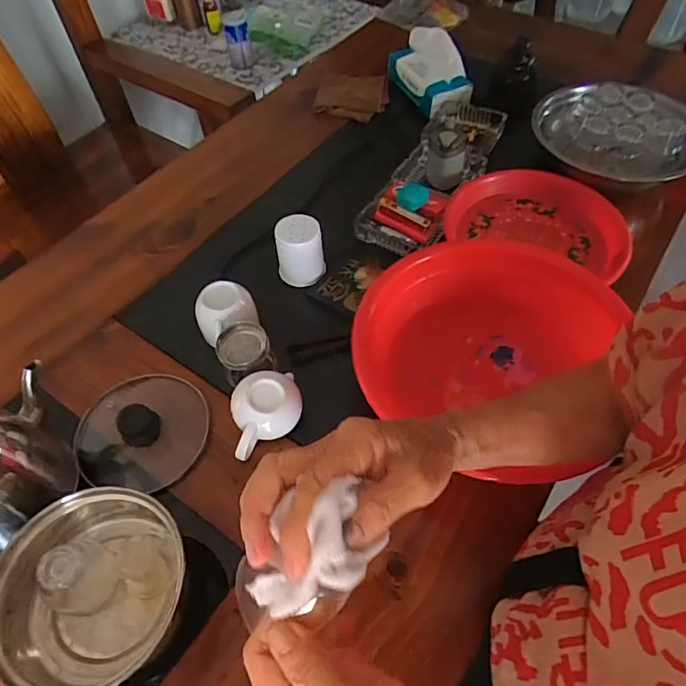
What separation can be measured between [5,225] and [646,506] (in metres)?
1.423

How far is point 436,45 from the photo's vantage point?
0.922 m

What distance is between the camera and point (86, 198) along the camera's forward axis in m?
1.353

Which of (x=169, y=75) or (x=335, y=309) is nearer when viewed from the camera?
(x=335, y=309)

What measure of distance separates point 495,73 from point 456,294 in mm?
541

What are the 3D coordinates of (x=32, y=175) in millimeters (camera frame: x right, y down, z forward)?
(-778, -420, 1262)

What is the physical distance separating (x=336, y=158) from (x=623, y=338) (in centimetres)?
62.5

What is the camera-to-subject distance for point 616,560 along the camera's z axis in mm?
287

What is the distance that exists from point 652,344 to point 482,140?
2.045ft

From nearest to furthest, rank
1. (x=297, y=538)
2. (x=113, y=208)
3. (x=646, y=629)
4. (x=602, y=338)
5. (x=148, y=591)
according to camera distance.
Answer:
1. (x=297, y=538)
2. (x=646, y=629)
3. (x=148, y=591)
4. (x=602, y=338)
5. (x=113, y=208)

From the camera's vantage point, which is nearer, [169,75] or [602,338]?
[602,338]

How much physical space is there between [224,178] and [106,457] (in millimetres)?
490

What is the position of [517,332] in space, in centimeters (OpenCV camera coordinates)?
(21.9, -1.3, 63.3)

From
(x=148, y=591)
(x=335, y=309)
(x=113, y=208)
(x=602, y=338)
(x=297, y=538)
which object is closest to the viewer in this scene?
(x=297, y=538)

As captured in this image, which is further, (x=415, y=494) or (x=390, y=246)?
(x=390, y=246)

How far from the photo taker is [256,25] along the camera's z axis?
1.334 m

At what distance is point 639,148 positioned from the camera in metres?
0.760

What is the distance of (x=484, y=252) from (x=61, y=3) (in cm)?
126.1

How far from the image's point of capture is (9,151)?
1208mm

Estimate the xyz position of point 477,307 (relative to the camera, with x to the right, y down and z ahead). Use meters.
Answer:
(0.169, -0.044, 0.633)

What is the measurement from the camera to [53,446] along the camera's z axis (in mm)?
520

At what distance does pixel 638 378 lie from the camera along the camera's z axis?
33.8cm

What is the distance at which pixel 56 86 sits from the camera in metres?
1.407
